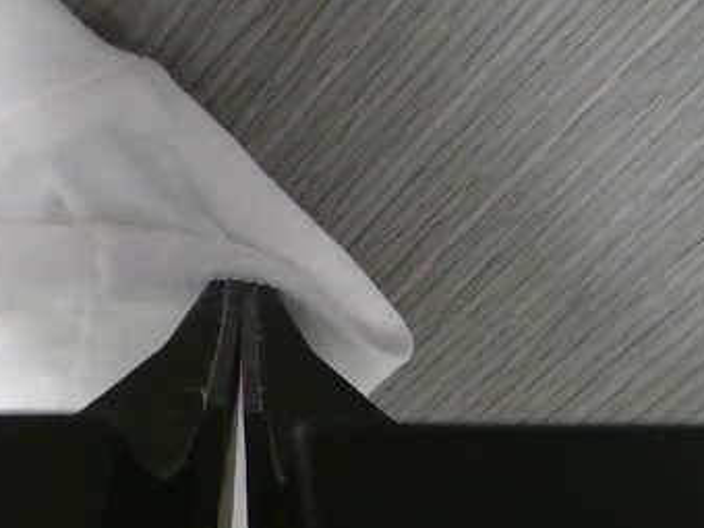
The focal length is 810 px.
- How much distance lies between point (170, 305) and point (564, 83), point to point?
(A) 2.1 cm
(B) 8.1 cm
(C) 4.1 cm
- (B)
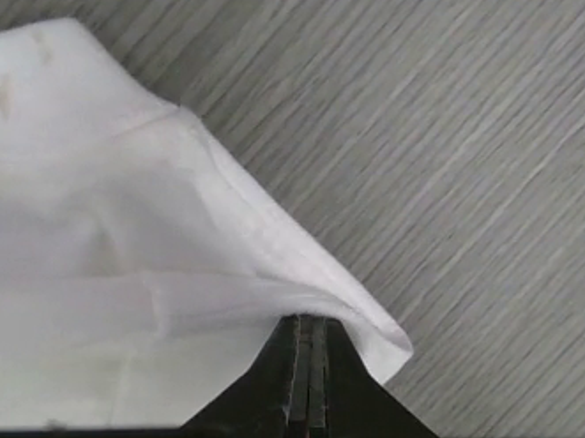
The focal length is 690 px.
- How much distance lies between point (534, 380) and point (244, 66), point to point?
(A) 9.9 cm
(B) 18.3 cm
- (A)
